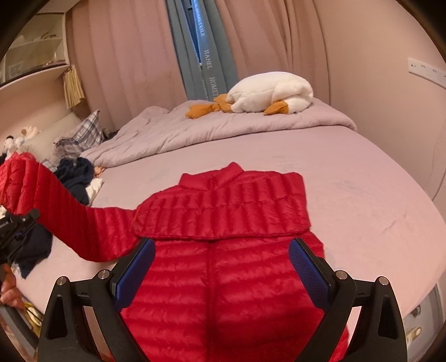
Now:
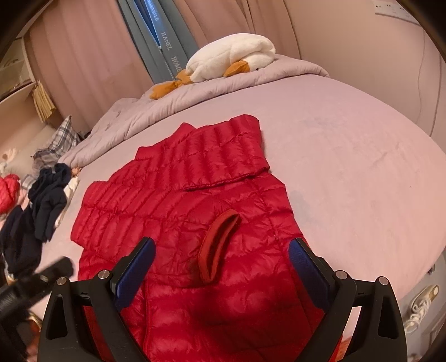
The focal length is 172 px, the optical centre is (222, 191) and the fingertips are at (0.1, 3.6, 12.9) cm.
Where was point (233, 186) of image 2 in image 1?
[284, 239]
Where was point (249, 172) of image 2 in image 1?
[298, 230]
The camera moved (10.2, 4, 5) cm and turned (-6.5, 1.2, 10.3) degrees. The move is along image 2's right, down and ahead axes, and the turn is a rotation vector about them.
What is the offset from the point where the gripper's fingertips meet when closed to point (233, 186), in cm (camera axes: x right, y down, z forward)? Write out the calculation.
In image 1: (284, 239)
Lens distortion: too large to triangulate
Depth ≈ 24.3 cm
Right of the camera = (x − centre x) × depth / focal length = (233 − 222) × 24.3 / 172 = 1.6 cm
Down from the camera = (y − centre y) × depth / focal length = (186 − 191) × 24.3 / 172 = -0.7 cm
Offset = (right, down, depth) − fingertips = (1.6, -0.7, 24.3) − (0.1, 3.6, 12.9) = (1.5, -4.3, 11.4) cm
If I closed now, would that point be between the fingertips? no
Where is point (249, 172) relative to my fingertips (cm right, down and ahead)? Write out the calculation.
In image 1: (298, 230)
Lens distortion: too large to triangulate
Depth ≈ 24.5 cm
Right of the camera = (x − centre x) × depth / focal length = (249 − 222) × 24.5 / 172 = 3.8 cm
Down from the camera = (y − centre y) × depth / focal length = (172 − 191) × 24.5 / 172 = -2.7 cm
Offset = (right, down, depth) − fingertips = (3.8, -2.7, 24.5) − (0.1, 3.6, 12.9) = (3.7, -6.3, 11.6) cm
If I closed now, would that point be between the fingertips? no
